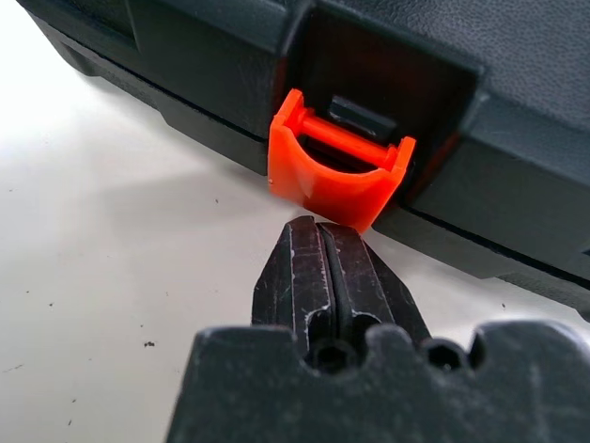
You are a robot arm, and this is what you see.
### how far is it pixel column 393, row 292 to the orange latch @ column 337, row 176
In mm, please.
About 23 mm apart.

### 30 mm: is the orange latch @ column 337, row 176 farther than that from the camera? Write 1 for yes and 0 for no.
1

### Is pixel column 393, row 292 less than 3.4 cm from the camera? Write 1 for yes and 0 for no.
0

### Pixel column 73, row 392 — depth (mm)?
95 mm from the camera.

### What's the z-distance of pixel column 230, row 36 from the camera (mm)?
The depth is 64 mm.

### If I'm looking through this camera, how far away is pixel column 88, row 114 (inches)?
Close to 5 in.

